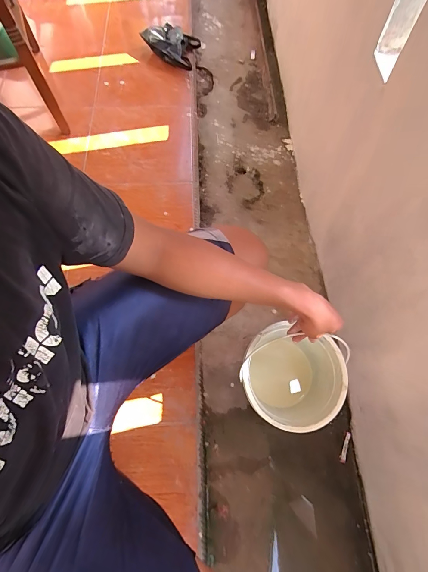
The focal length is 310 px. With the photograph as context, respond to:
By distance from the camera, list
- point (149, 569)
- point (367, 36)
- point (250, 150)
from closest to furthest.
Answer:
point (149, 569) < point (367, 36) < point (250, 150)

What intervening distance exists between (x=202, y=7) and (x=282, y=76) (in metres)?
0.553

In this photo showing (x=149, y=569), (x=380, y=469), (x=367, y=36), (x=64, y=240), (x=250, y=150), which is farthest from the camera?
(x=250, y=150)

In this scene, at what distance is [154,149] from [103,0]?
31.41 inches

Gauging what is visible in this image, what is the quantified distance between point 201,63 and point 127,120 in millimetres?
519

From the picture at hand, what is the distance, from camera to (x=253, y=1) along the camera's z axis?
54.51 inches

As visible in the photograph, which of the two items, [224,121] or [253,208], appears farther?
[224,121]

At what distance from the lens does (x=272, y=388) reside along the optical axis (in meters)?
0.818

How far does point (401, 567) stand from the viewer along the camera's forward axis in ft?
2.034

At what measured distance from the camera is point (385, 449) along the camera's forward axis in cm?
67.6

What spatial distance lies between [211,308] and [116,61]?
122.9cm

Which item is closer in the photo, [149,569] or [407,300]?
[149,569]

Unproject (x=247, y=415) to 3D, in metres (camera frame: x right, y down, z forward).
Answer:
(0.090, 0.350, 0.842)

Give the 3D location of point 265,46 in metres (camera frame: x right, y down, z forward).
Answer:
(0.219, -1.008, 1.312)

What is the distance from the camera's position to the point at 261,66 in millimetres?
1309

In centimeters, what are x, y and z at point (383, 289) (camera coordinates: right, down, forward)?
(36.2, 0.7, 66.6)

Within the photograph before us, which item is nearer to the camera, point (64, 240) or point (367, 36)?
point (64, 240)

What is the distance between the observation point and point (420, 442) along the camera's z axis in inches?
21.91

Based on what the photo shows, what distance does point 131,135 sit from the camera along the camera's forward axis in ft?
3.739

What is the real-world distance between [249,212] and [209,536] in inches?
36.76

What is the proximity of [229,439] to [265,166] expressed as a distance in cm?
94.6

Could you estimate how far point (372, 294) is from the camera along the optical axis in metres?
0.714

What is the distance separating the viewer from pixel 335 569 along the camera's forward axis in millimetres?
710
